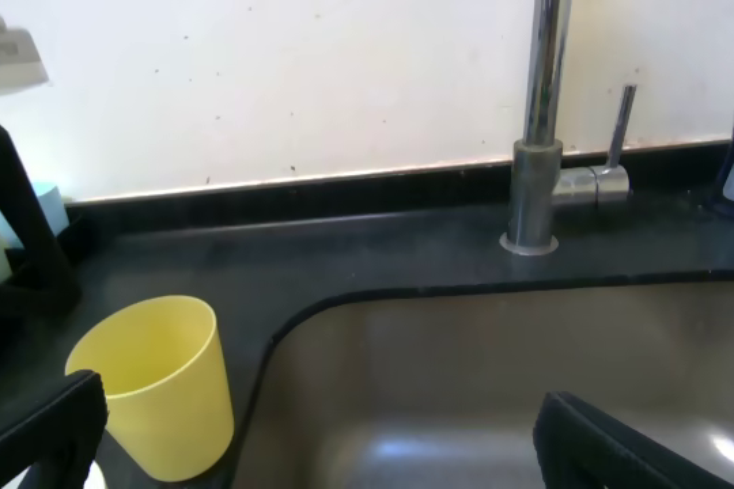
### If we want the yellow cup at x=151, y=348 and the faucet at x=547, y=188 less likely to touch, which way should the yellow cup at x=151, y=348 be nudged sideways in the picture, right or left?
left

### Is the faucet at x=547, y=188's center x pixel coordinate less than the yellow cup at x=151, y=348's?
no

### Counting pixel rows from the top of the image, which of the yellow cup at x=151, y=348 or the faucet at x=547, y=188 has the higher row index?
the yellow cup

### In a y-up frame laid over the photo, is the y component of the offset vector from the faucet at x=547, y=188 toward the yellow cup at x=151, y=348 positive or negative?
negative

